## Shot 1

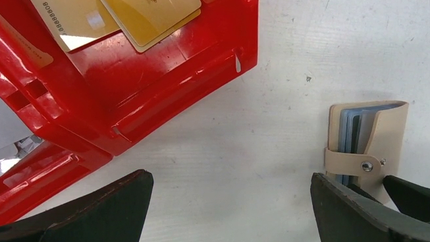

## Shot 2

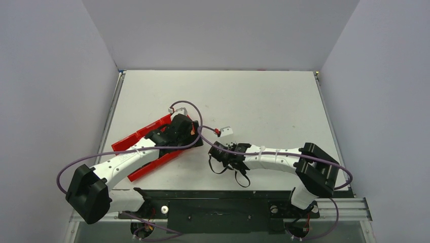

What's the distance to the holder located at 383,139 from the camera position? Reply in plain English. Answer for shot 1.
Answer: I'd say 10.4 inches.
